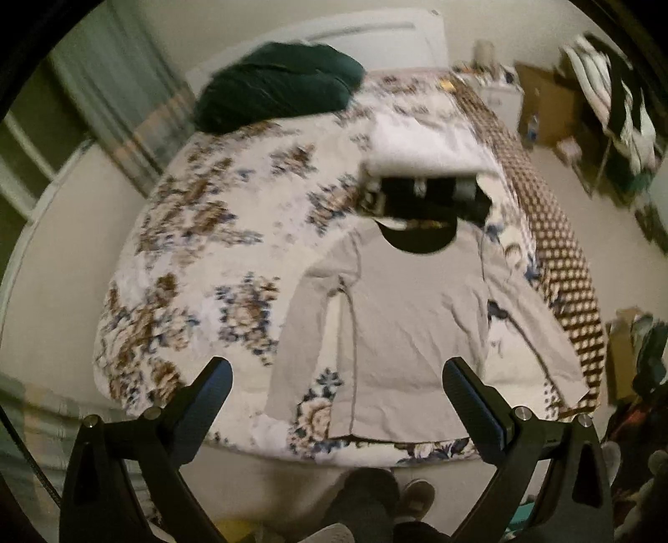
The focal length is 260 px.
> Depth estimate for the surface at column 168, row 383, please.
about 561mm
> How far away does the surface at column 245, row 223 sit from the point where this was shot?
about 740mm
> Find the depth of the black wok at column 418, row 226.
can't see any black wok
